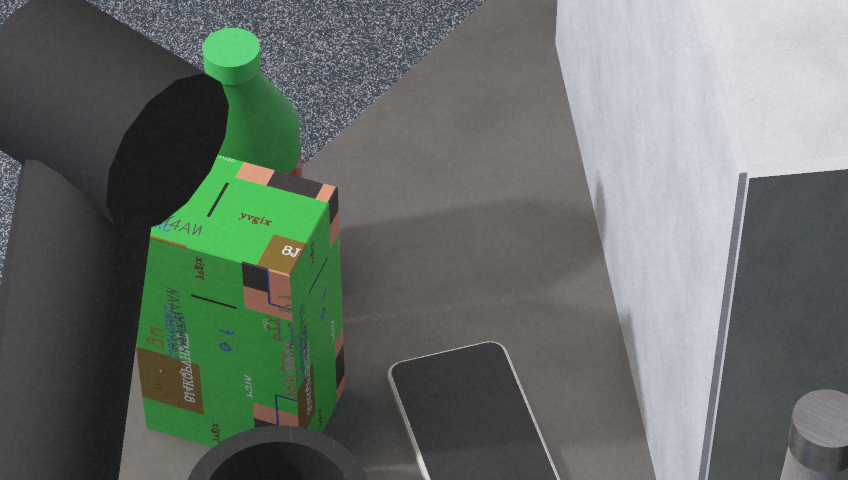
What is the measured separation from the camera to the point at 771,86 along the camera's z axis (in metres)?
1.129

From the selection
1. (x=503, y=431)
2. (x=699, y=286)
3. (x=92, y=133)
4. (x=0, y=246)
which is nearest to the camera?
(x=92, y=133)

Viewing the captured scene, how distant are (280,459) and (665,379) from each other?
8.25 inches

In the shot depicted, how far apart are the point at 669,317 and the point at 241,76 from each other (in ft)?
0.842

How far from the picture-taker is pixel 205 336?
1.323 meters

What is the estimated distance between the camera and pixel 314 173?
1.537 m

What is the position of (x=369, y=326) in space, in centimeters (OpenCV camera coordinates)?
(-3.1, 5.0, 145.5)

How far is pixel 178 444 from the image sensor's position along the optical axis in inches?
55.04

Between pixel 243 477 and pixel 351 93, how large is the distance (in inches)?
56.08

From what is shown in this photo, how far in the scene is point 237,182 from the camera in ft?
4.279

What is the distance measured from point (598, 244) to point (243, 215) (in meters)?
0.287

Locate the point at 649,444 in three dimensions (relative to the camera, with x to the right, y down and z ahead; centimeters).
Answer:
(12.4, 11.3, 139.4)

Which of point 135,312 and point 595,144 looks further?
point 595,144

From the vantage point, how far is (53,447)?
928 mm

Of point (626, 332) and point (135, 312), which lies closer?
point (135, 312)

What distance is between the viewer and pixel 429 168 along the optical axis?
1540 mm

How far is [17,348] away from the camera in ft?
3.056
